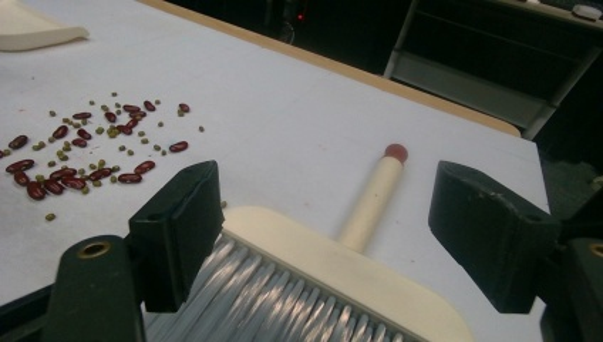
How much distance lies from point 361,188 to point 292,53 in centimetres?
34.9

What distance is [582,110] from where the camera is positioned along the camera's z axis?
4.495 ft

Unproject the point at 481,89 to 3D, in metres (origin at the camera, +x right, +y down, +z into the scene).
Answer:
(0.876, -0.396, 1.492)

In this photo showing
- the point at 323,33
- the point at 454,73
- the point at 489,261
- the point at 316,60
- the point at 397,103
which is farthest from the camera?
the point at 323,33

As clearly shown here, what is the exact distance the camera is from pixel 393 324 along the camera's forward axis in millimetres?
168

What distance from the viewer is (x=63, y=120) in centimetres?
27.0

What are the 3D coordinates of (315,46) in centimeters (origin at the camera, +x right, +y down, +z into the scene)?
(8.5, -75.2, 186.8)

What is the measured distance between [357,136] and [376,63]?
59.39 inches

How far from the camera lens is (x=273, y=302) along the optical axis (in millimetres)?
178

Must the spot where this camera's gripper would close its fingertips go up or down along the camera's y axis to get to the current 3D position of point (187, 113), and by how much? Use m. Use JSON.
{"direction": "up", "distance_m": 0.065}

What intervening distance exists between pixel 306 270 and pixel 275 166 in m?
0.11

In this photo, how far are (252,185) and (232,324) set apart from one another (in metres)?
0.11

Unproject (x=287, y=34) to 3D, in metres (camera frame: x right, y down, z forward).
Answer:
(-0.078, -0.814, 1.851)

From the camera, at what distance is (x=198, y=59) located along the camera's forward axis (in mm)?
414

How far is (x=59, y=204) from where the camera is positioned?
8.09 inches

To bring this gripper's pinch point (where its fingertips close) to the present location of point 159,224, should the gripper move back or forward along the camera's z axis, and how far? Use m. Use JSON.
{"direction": "back", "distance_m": 0.048}

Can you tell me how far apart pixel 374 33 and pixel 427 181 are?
1.54 metres

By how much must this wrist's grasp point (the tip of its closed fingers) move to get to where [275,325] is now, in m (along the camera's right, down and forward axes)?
(-0.023, 0.078, 0.056)

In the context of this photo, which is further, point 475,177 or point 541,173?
point 541,173

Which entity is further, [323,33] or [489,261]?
[323,33]

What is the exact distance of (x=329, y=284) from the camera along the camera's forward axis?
0.18 meters

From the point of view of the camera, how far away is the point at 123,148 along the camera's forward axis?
0.839ft

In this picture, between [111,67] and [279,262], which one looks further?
[111,67]

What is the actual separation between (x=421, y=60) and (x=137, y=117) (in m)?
1.55

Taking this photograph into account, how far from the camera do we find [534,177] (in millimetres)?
331

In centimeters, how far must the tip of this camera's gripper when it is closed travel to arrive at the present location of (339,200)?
14.5

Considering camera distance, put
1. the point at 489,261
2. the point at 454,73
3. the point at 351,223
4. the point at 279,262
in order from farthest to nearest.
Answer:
the point at 454,73 > the point at 351,223 > the point at 279,262 > the point at 489,261
